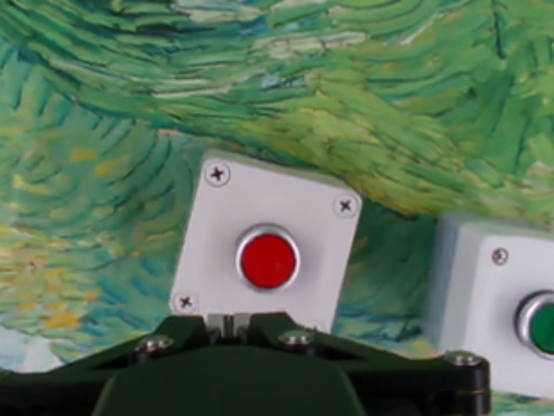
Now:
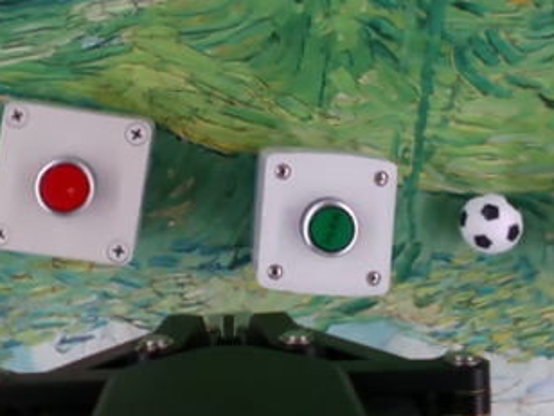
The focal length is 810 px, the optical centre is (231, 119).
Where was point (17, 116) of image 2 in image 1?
[217, 173]
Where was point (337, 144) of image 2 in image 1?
[528, 217]
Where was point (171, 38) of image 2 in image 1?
[358, 85]
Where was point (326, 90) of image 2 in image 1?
[522, 157]
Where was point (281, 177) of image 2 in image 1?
[497, 262]
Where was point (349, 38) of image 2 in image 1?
out of view
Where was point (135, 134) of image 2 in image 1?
[344, 205]
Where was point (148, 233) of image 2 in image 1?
hidden
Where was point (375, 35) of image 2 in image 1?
out of view
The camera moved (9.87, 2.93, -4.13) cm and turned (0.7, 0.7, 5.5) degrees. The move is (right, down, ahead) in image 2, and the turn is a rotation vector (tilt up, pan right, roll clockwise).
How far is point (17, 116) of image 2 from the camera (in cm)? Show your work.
Match in image 1: (217, 173)
Lens distortion: small
Without the rotation = (217, 173) rotated by (-0.7, -0.7, -5.5) degrees = (213, 185)
Parallax in x = 213 − 17 = 196 px
Pixels from centre = 213 − 231 = -18 px
Depth = (focal length × move right − pixels from centre × move ahead) ÷ parallax = (810 × 9.87 − (-18) × (-4.13)) ÷ 196 = (7994.7 − 74.34) ÷ 196 = 7920.36 ÷ 196 = 40.4 cm
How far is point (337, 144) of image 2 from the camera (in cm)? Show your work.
Match in image 1: (528, 217)
Lens distortion: small
Without the rotation = (528, 217) rotated by (-0.7, -0.7, -5.5) degrees = (526, 198)
Parallax in x = 526 − 337 = 189 px
Pixels from centre = 526 − 231 = 295 px
Depth = (focal length × move right − pixels from centre × move ahead) ÷ parallax = (810 × 9.87 − 295 × (-4.13)) ÷ 189 = (7994.7 − (-1218.35)) ÷ 189 = 9213.05 ÷ 189 = 48.7 cm
